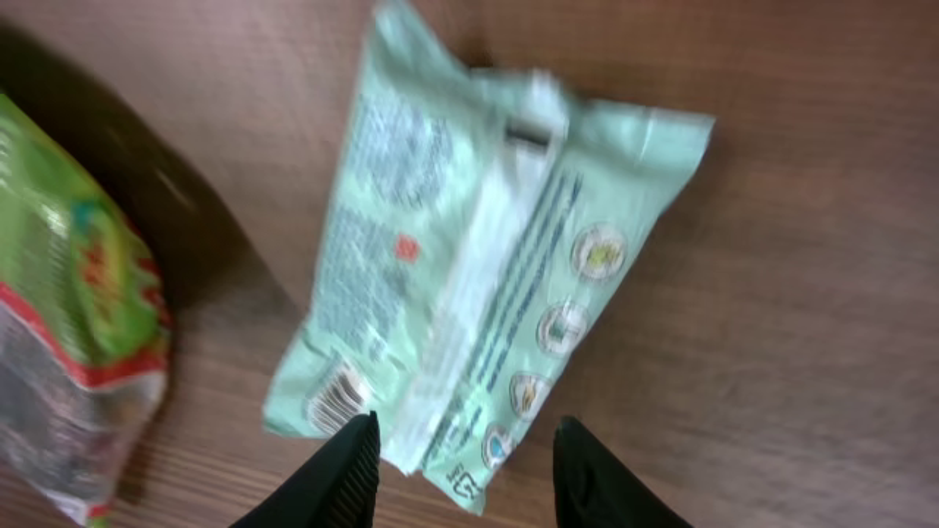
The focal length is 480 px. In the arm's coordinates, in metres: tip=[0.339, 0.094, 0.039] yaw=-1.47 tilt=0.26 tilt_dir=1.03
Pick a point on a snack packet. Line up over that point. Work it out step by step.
Snack packet: pixel (82, 313)
Spot straight below the gripper: (487, 371)
Offset right in the picture ≈ -0.138 m
Offset up in the picture ≈ 0.001 m
Picture right, in the arm's axes = (cos(yaw), sin(yaw)) = (cos(-1.47), sin(-1.47)) = (0.101, -0.995)
Picture up, in the arm's axes = (-sin(yaw), cos(yaw)) = (0.995, 0.101)
Move = offset right · picture right + offset up · picture up = -0.138 · (0.101, -0.995) + 0.001 · (0.995, 0.101) = (-0.013, 0.137) m
New position = tip + move = (0.339, 0.094) + (-0.013, 0.137) = (0.326, 0.231) m
Length of the move = √((-0.013)² + 0.137²) = 0.138 m
Lined up before moving (within 0.02 m)? 0.138 ≥ 0.02, so no
